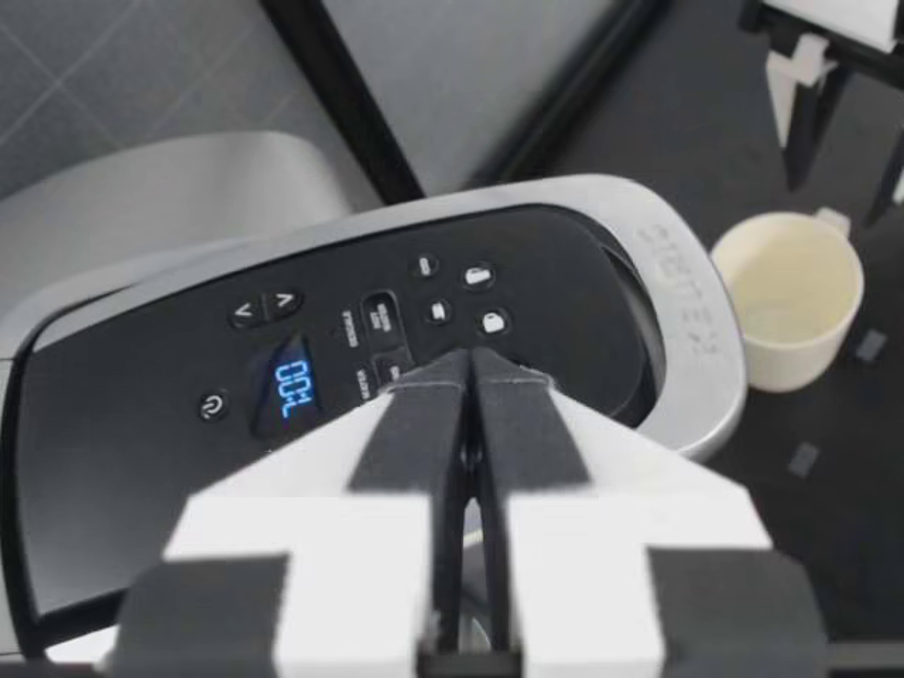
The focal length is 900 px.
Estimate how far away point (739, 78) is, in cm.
58.6
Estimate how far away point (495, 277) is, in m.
0.25
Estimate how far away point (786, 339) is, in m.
0.51
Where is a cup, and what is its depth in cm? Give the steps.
Position in the image: (788, 267)
Endpoints: (773, 213), (821, 373)
Span in the image = √((821 - 773)² + (373 - 213)²) = 167 px
Actual span ≈ 8.9 cm
Depth = focal length · actual span / span in the image = 900 · 8.9 / 167 = 48.0 cm
